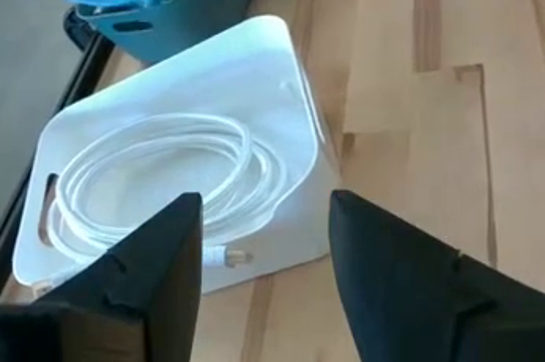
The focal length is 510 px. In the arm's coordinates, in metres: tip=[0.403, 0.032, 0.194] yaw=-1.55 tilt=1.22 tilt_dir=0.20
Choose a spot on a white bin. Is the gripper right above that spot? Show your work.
White bin: at (233, 77)
Spot straight below the gripper: below the image
Error right in the image ≈ -0.056 m
Error up in the image ≈ 0.207 m
Image right, in the arm's axes = (cos(yaw), sin(yaw)) = (cos(-1.55), sin(-1.55)) = (0.021, -1.000)
Image up, in the arm's axes = (-sin(yaw), cos(yaw)) = (1.000, 0.021)
Move = error right * image right + error up * image up = -0.056 * (0.021, -1.000) + 0.207 * (1.000, 0.021) = (0.206, 0.060) m
New position = tip + move = (0.403, 0.032) + (0.206, 0.060) = (0.609, 0.092) m
Length of the move = sqrt(0.206^2 + 0.060^2) = 0.215 m
Lined up (within 0.02 m)? 0.215 >= 0.02, so no
